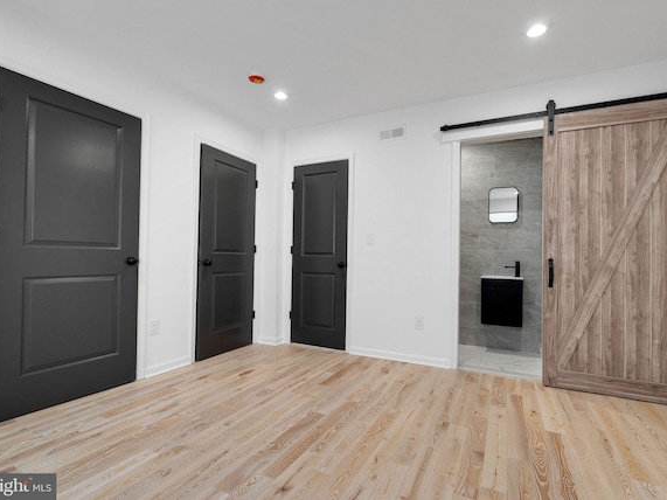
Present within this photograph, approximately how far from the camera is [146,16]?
2326mm

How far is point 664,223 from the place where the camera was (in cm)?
250

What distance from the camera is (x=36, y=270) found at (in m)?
2.34

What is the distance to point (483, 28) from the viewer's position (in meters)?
2.31

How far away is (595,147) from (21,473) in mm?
4084

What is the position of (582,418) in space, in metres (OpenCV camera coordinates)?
(1.62, 1.10, 2.22)

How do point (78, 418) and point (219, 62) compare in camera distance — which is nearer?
point (78, 418)

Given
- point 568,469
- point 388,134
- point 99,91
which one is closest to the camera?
point 568,469

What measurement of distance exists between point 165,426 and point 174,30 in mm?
2561

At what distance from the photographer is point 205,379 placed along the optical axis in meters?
2.98

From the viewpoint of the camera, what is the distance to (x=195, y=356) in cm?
343

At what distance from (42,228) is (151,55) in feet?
4.88

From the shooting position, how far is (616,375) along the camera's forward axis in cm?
260

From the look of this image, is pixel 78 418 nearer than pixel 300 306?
Yes

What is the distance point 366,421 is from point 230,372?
147cm

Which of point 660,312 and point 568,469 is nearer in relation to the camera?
point 568,469

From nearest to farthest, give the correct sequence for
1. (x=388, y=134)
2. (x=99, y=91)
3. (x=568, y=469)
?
(x=568, y=469), (x=99, y=91), (x=388, y=134)

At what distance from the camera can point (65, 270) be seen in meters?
2.49

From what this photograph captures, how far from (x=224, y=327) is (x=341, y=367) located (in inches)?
52.3

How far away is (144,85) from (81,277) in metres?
1.61

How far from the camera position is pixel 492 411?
2332 millimetres

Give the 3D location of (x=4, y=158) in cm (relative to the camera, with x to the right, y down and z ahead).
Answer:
(-194, -54, 218)

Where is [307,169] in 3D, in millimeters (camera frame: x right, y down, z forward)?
(-294, -937, 4163)
